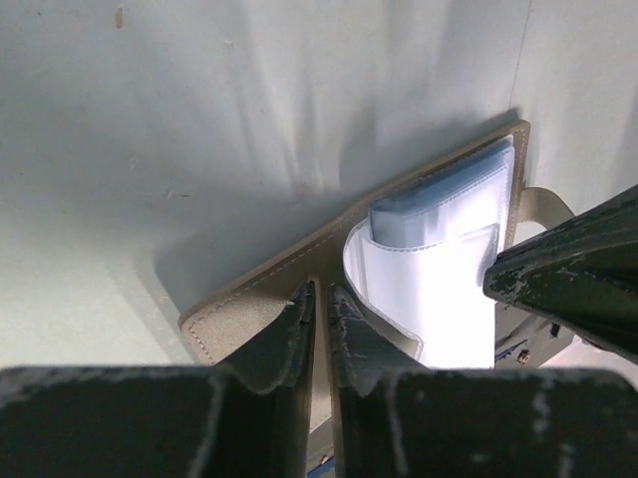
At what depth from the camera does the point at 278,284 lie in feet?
0.51

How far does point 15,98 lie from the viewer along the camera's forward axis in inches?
3.63

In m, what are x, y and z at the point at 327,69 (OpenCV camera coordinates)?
(0.002, -0.049, 0.125)

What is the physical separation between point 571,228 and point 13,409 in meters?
0.14

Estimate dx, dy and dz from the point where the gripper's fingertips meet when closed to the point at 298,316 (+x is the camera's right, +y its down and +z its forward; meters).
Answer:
(-0.006, 0.001, -0.038)

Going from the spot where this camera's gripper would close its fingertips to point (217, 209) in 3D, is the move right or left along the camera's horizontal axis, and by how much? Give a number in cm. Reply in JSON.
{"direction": "left", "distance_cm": 3.1}

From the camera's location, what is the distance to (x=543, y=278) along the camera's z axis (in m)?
0.14

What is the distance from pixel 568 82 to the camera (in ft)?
0.60

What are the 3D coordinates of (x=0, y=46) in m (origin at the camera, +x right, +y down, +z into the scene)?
(-0.064, -0.039, 0.087)

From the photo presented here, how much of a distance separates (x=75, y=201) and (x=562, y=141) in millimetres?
207

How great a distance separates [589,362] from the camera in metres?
0.41

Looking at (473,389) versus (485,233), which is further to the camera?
(485,233)

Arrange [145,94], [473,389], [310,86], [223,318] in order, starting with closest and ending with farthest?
[473,389], [145,94], [310,86], [223,318]

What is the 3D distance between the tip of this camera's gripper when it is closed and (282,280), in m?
0.01

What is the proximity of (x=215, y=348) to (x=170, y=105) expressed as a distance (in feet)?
0.28

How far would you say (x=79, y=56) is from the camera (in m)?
0.09

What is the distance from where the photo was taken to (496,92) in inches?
6.47

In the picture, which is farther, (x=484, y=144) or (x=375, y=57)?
(x=484, y=144)

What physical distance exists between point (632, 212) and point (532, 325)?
19.9 cm

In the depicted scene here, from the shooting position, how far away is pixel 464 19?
14.0 centimetres

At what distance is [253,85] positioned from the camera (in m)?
0.12

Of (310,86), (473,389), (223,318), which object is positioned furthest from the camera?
(223,318)

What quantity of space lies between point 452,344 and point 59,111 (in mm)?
193

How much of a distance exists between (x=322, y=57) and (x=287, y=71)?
11mm

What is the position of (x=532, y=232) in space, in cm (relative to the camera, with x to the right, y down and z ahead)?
(11.5, -0.3, 22.8)

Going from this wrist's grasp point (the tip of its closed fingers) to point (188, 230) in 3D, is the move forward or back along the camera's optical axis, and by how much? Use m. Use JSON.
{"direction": "back", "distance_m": 0.020}

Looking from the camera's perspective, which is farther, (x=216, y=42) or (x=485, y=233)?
(x=485, y=233)
